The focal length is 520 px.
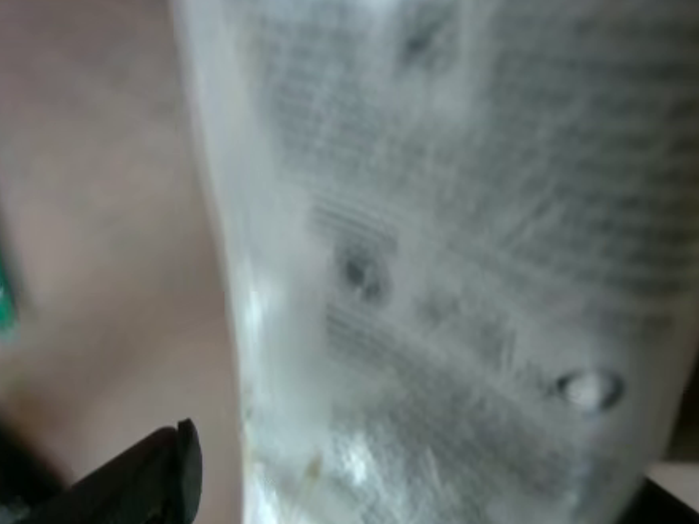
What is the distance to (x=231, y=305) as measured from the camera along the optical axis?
13.9 centimetres

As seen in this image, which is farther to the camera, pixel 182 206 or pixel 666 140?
pixel 182 206

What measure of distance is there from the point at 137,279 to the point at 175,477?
9.1 centimetres

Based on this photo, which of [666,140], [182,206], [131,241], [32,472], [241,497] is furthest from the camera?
[32,472]

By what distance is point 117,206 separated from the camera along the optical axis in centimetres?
15.1

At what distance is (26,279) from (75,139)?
0.104 m

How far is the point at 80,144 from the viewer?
0.485 ft

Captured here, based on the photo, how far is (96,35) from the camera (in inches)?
4.80

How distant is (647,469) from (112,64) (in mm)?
140

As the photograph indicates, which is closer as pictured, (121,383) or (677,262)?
(677,262)

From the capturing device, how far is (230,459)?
7.26 inches

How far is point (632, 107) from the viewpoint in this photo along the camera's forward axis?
0.193ft

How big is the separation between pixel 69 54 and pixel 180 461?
0.104 metres

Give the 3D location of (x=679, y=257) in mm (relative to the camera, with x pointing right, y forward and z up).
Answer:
(43, 65, 1)

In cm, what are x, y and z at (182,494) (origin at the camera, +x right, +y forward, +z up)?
(-2.9, 8.9, -4.0)

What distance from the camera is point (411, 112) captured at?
2.93 inches

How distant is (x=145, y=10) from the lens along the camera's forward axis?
0.358ft

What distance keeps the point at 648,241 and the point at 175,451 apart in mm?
78

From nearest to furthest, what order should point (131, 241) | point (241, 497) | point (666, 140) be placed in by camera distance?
point (666, 140)
point (131, 241)
point (241, 497)

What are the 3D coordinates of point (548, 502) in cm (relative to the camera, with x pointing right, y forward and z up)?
(3.2, 8.0, -3.8)

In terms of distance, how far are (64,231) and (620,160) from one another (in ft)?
0.573

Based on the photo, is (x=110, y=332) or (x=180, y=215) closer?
(x=180, y=215)

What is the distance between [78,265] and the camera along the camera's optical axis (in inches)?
7.27
